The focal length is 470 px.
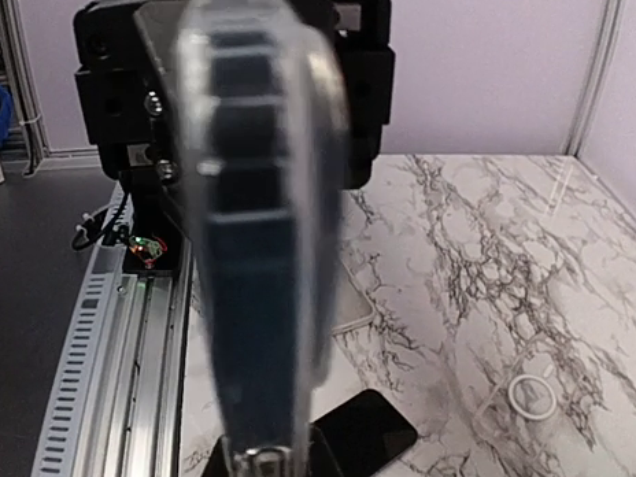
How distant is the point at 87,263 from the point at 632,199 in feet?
2.872

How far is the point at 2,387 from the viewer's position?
381mm

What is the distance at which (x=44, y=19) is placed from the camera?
58.5 cm

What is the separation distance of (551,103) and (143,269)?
0.786 m

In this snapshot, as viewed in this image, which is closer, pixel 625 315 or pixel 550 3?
pixel 625 315

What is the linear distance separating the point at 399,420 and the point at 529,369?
0.163 m

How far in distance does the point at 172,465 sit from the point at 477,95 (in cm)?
74.7

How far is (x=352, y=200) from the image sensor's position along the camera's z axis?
26.39 inches

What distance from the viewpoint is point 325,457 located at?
0.268 feet

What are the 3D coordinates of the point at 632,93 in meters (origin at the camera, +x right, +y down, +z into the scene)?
(0.573, -0.245, 0.695)

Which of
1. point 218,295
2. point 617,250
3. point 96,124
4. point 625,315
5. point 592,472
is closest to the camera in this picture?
point 218,295

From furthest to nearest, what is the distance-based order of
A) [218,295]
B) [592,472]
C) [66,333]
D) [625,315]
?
[625,315] > [66,333] > [592,472] > [218,295]

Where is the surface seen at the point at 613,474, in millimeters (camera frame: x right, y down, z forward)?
(289, 227, 358)

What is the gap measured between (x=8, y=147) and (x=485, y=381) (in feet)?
2.818

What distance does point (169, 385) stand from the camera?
1.362 feet

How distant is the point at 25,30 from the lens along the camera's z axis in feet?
1.923

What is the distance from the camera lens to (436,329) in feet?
1.626

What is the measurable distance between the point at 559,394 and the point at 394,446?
193 millimetres

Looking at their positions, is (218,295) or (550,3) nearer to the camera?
(218,295)

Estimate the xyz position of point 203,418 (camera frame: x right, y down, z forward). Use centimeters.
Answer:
(-9.9, 16.2, 39.2)

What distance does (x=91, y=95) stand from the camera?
0.423 feet

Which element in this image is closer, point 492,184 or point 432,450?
point 432,450

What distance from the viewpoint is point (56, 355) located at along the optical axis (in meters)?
0.422
